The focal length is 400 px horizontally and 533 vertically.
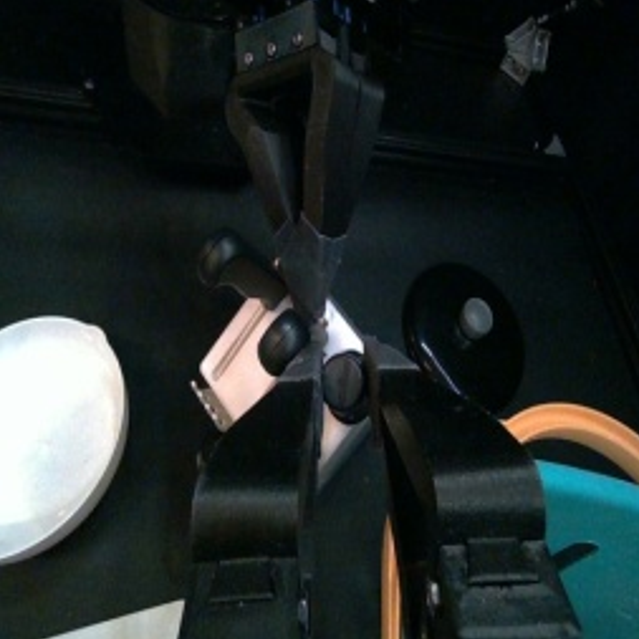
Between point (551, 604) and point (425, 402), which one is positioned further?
point (425, 402)

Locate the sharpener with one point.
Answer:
(339,382)

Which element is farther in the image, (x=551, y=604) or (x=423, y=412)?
(x=423, y=412)

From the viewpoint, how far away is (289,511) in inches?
2.85

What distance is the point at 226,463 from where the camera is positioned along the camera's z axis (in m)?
0.082

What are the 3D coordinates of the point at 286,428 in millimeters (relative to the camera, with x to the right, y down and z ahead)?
(-8, 19, 92)

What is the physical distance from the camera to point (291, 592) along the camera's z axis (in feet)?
0.233

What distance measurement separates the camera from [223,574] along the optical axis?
0.072m

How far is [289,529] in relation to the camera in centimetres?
7.2

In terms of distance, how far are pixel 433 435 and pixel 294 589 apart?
0.120ft

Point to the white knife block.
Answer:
(253,357)

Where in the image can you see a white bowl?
(49, 438)

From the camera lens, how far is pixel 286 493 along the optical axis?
7.4cm

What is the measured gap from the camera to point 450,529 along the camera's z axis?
7.2 cm

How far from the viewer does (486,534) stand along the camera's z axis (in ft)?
0.237

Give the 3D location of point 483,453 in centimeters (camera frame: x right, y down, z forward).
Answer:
(3.3, 2.0, 7.8)

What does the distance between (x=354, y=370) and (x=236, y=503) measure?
6.3 centimetres

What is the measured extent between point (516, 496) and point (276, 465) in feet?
0.150
